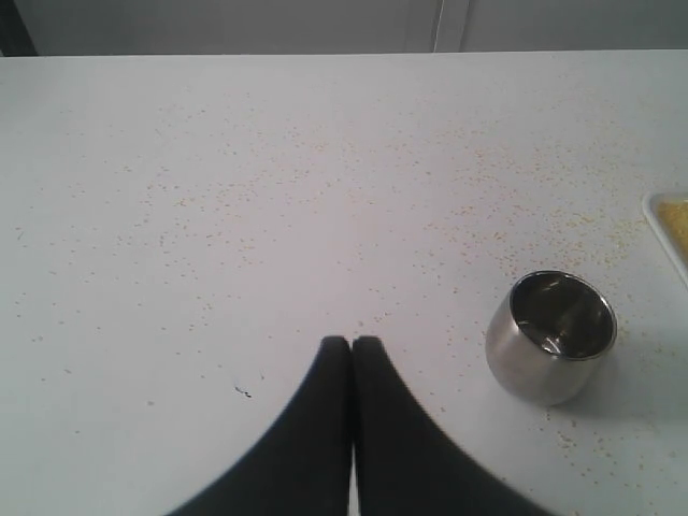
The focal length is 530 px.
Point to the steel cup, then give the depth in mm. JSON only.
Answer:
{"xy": [549, 337], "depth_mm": 393}

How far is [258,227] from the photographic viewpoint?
1.565ft

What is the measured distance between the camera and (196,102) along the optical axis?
599mm

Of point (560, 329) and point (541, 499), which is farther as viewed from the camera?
point (560, 329)

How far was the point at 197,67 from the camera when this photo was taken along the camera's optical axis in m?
0.65

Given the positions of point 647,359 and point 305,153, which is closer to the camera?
point 647,359

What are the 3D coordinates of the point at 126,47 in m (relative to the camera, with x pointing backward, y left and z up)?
(-1.025, 0.415, 0.357)

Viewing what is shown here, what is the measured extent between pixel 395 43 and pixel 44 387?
926 mm

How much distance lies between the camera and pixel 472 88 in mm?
627

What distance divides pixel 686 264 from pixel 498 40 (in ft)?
2.51

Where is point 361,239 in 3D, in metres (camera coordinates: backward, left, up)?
(-0.470, -0.017, -0.005)

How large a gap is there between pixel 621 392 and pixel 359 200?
0.26 metres

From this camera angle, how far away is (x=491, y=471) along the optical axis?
34.3 centimetres

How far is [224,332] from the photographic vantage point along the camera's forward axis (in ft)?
1.33

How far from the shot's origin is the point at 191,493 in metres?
0.33

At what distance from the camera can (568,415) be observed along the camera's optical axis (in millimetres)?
369

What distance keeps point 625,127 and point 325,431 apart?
0.61 meters
